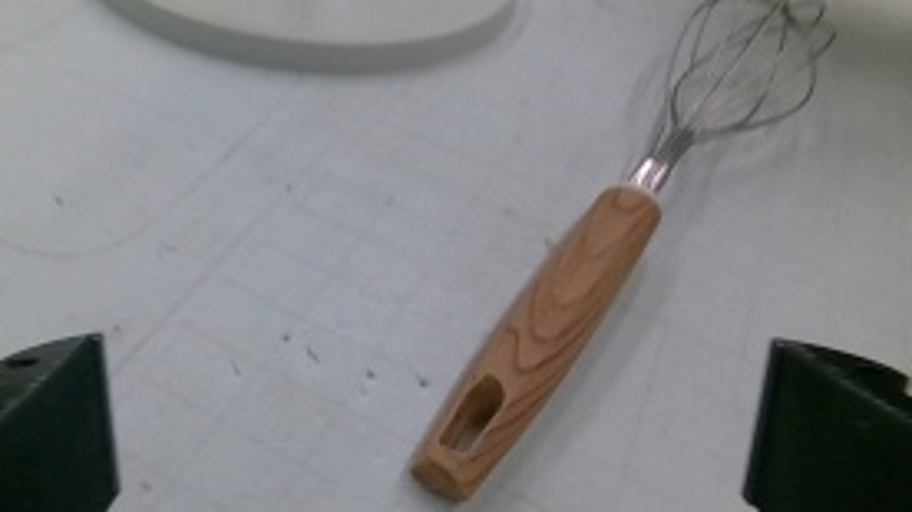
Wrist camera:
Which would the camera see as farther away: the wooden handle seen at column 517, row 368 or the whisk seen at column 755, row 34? The whisk is the more distant one.
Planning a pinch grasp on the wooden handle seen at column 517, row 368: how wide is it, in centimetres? 2.1 centimetres wide.
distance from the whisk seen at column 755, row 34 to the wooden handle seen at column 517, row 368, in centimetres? 29.4 centimetres
